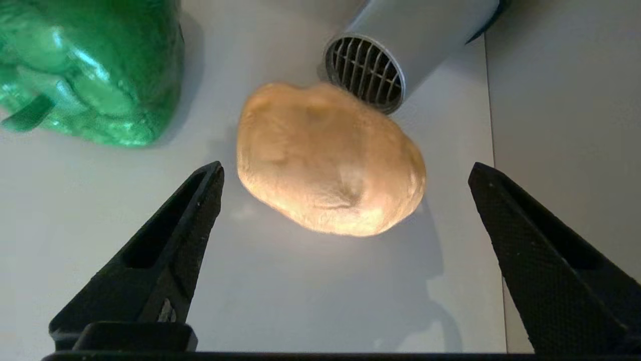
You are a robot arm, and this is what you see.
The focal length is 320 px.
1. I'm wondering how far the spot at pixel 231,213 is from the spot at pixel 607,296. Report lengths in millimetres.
Straight-line distance, the spot at pixel 607,296 to the spot at pixel 231,213: 137 millimetres.
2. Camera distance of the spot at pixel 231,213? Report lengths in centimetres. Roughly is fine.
The spot at pixel 231,213 lies at roughly 16 centimetres from the camera.
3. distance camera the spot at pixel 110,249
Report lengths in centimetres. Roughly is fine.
The spot at pixel 110,249 appears at a camera distance of 14 centimetres.
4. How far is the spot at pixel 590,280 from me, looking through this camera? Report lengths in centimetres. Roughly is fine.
Measured from the camera, the spot at pixel 590,280 is 7 centimetres away.
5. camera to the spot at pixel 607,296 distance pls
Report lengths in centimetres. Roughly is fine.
The camera is separated from the spot at pixel 607,296 by 7 centimetres.
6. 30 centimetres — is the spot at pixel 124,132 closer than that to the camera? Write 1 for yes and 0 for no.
1
